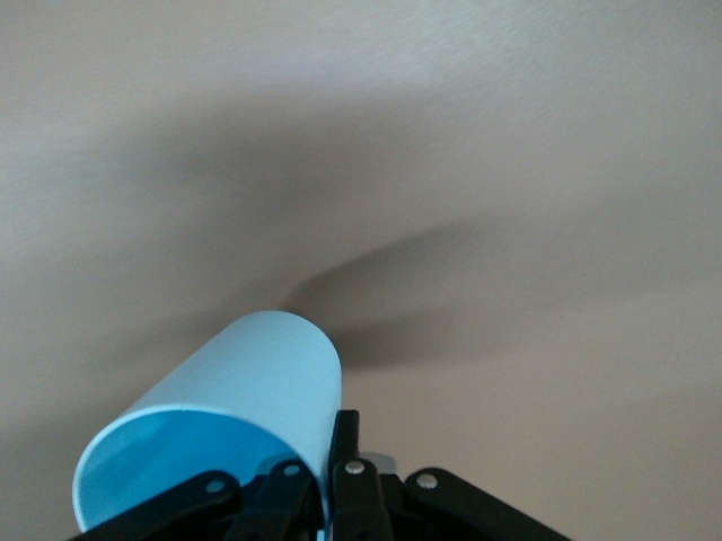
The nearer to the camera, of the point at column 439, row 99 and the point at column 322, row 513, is the point at column 322, row 513.
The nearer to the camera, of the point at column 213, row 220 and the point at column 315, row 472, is the point at column 315, row 472.
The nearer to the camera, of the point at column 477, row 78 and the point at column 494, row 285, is the point at column 477, row 78.
